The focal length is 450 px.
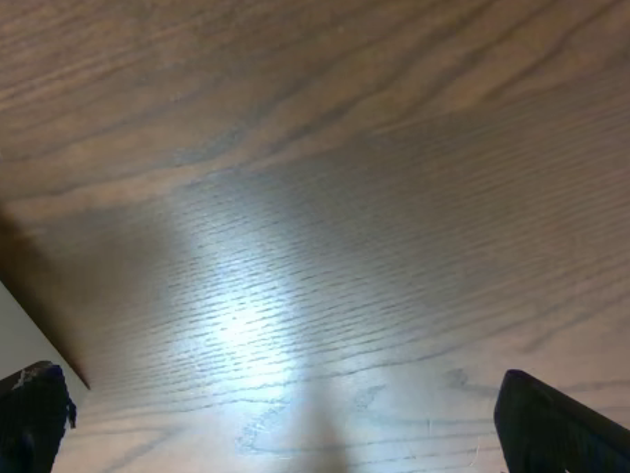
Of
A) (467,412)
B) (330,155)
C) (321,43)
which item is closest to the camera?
(321,43)

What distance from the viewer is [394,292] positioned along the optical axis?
0.309m

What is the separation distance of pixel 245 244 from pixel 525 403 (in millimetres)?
222

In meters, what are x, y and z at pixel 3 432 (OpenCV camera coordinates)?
(-0.053, 0.033, 0.071)

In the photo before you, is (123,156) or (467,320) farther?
(467,320)

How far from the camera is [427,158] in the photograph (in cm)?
27.5

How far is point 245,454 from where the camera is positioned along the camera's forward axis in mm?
359

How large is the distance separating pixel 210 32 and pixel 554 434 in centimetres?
24.1

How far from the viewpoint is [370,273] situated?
0.302 m

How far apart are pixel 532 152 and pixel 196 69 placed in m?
0.202

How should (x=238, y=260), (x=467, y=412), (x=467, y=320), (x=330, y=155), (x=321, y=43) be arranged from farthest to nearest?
1. (x=467, y=412)
2. (x=467, y=320)
3. (x=238, y=260)
4. (x=330, y=155)
5. (x=321, y=43)

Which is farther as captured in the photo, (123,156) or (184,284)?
(184,284)

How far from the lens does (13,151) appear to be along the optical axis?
0.261 metres

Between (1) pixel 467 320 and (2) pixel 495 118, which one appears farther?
(1) pixel 467 320

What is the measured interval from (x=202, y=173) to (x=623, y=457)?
0.805ft

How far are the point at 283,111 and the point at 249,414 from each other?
0.229 m

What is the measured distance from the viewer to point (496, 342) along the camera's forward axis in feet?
1.071

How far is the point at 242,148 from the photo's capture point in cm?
26.8

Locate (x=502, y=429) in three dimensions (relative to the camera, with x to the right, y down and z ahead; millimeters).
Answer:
(39, 40, 97)

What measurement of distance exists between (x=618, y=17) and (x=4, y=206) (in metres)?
0.375

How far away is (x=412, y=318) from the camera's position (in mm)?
317

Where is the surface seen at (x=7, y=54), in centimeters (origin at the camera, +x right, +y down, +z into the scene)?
(-17.6, -10.4, 24.1)

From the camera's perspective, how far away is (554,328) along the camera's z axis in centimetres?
32.4
